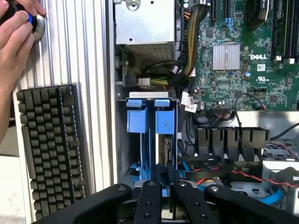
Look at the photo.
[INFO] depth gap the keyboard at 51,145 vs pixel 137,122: 16.0cm.
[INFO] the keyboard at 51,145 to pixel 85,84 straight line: 14.3cm.
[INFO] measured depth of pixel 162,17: 18.9cm.
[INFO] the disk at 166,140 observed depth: 21.7cm.
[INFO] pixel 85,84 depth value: 38.7cm.
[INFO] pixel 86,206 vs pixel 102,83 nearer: Pixel 86,206.
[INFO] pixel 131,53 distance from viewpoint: 23.3cm.
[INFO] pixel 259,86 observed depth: 31.8cm.
